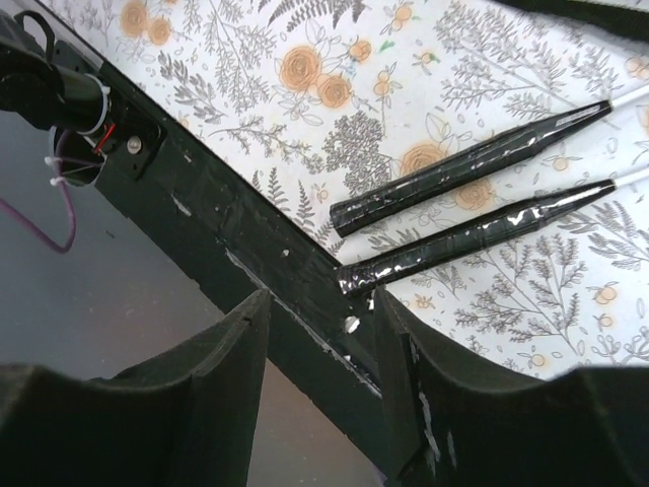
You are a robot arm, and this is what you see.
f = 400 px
Prompt: What is the depth value of point (435, 415)?
(A) 6.6 cm
(B) 12.1 cm
Response: A

Prompt: Depth of point (555, 181) from the viewer?
(A) 46.2 cm
(B) 29.0 cm
Response: B

Prompt: Less than 4 cm between the lens and point (179, 447)?
(A) No
(B) Yes
Response: A

Prompt: Does the gap between the lens and point (243, 151) exceed 20 cm?
(A) Yes
(B) No
Response: A

Prompt: Is point (328, 76) less than 90 cm out from the lens?
(A) No
(B) Yes
Response: B

Prompt: closest to cam between point (620, 75) and point (120, 132)?
(A) point (620, 75)
(B) point (120, 132)
Response: A

